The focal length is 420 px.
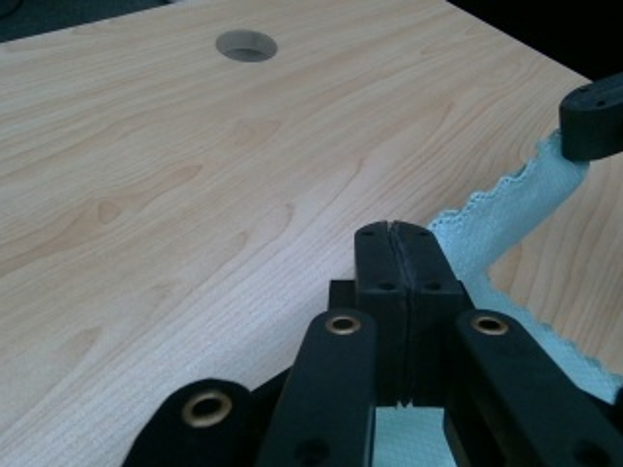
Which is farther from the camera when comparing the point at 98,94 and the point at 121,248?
the point at 98,94

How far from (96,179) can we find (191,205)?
0.183 ft

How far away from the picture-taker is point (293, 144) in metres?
0.286

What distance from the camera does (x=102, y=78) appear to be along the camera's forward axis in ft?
1.003

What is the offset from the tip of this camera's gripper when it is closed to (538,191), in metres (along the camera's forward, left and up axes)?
(0.044, -0.068, 0.024)

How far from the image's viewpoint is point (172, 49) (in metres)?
0.338

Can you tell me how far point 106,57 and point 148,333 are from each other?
0.744 ft

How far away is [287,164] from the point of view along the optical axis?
0.898 ft

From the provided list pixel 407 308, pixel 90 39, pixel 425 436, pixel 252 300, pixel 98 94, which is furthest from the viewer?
pixel 90 39

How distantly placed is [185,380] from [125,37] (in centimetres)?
27.9

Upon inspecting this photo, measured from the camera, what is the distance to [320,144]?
28.9 cm

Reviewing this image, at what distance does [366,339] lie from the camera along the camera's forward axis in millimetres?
68

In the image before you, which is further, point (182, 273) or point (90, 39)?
point (90, 39)

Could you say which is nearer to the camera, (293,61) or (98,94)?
(98,94)

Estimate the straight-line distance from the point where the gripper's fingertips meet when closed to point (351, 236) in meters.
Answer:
0.132

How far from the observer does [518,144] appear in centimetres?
31.5

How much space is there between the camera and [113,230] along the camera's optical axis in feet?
0.755

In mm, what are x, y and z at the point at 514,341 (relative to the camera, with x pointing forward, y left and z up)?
(64, -32, -17)

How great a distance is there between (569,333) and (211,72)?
0.978 feet

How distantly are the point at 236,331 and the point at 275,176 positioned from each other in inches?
4.15

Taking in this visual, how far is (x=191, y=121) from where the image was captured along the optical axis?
11.39 inches

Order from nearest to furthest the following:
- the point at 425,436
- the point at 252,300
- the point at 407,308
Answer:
the point at 407,308 → the point at 425,436 → the point at 252,300

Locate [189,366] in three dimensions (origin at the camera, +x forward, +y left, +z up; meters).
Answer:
(0.190, 0.053, -0.059)

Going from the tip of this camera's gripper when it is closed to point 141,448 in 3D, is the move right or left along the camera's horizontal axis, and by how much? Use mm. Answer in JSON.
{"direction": "left", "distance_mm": 40}

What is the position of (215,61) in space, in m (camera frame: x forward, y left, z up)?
(0.335, 0.074, 0.134)

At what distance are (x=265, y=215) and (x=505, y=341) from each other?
0.192m

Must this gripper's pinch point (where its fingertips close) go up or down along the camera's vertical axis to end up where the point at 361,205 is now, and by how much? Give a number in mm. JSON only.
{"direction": "up", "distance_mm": 25}
